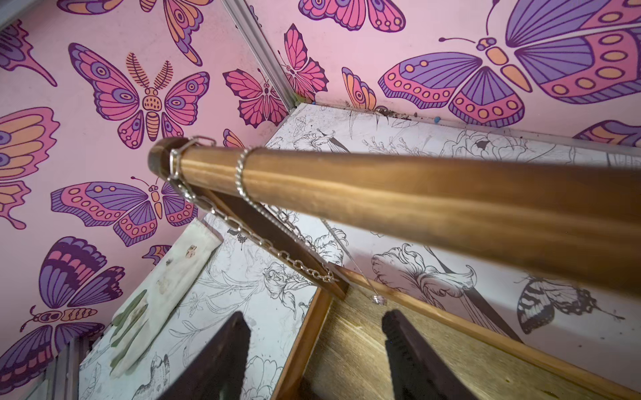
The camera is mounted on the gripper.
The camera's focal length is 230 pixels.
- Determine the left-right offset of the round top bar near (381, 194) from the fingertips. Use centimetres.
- right: 1.3 cm
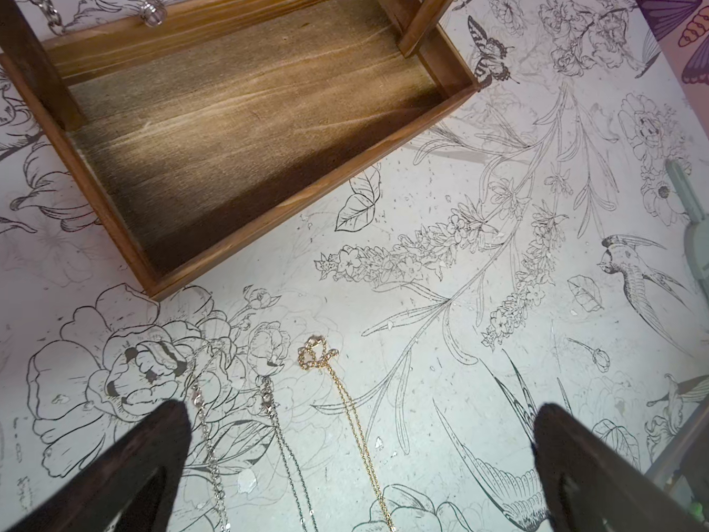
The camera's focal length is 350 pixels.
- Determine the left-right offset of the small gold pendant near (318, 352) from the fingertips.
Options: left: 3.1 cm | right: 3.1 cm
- left: 3.1 cm
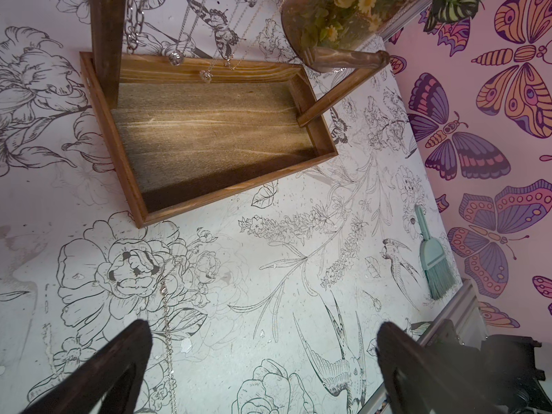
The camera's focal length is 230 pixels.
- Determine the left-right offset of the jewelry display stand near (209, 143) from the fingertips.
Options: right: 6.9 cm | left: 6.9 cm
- left: 6.9 cm
